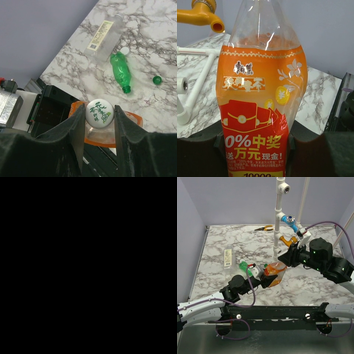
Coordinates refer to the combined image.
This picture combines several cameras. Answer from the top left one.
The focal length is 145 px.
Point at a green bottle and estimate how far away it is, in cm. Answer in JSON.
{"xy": [120, 71], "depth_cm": 51.7}
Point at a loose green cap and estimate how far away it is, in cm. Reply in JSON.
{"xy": [157, 79], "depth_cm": 50.3}
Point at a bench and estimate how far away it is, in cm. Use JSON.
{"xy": [165, 110], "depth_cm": 47.2}
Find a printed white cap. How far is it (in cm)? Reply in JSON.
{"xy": [99, 111], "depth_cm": 14.0}
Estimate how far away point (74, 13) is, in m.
0.74
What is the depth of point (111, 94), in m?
0.56
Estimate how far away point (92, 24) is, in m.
0.72
